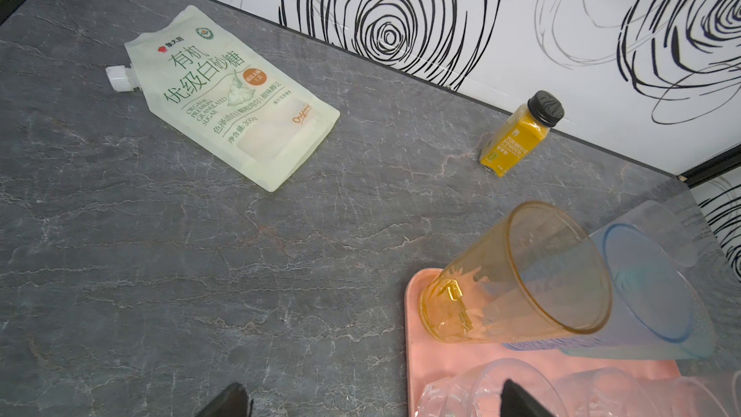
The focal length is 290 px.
**After mirroring the image horizontally, which of the two has the larger x coordinate, the pale pouch or the yellow bottle at (537,116)?**
the pale pouch

**With the picture turned half a revolution, where would the gripper lie relative to the pale pouch, right or left?**
left

**Sweeping right in the camera image, does the gripper travel toward or away from the yellow bottle at (537,116)?**
toward

